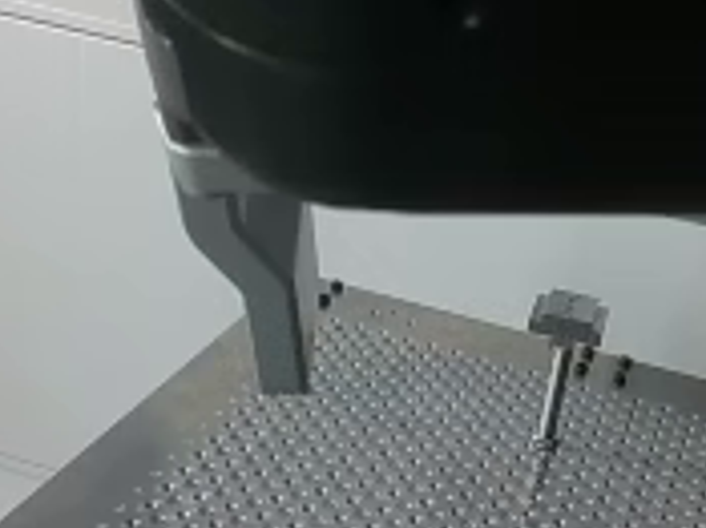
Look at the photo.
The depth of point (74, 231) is five feet.
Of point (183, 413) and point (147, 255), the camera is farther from point (147, 255).
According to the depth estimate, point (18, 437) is six feet from the camera.
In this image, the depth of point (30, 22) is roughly five feet.
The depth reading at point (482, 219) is five feet.
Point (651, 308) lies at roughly five feet from the camera.
